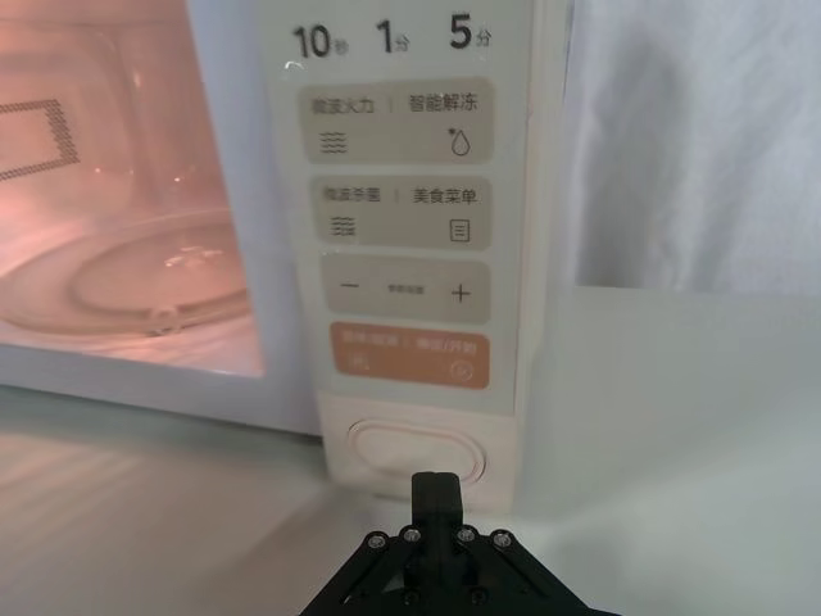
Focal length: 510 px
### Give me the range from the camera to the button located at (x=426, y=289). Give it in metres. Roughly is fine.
Approximately 0.17 metres.

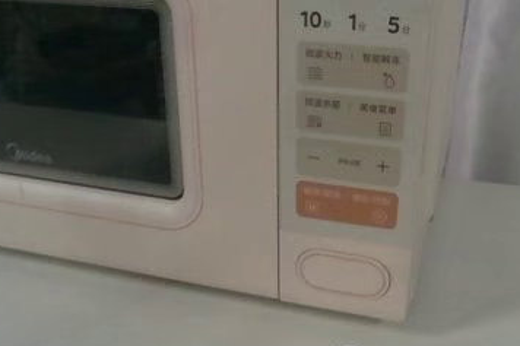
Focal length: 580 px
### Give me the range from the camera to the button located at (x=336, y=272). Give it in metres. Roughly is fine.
Approximately 0.35 metres.

